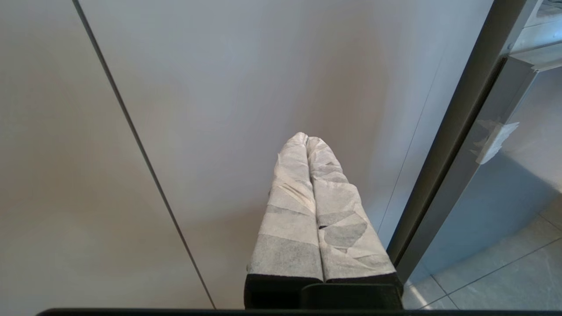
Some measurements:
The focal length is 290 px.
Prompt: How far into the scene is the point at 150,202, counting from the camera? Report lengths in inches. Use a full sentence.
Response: The photo places the point at 150,202 at a depth of 15.1 inches.

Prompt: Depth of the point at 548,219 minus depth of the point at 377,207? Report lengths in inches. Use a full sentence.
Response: Along the depth axis, the point at 548,219 lies beyond the point at 377,207 by 16.9 inches.

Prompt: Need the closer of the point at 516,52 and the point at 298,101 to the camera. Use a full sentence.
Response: The nearer to the camera, of the point at 516,52 and the point at 298,101, is the point at 298,101.

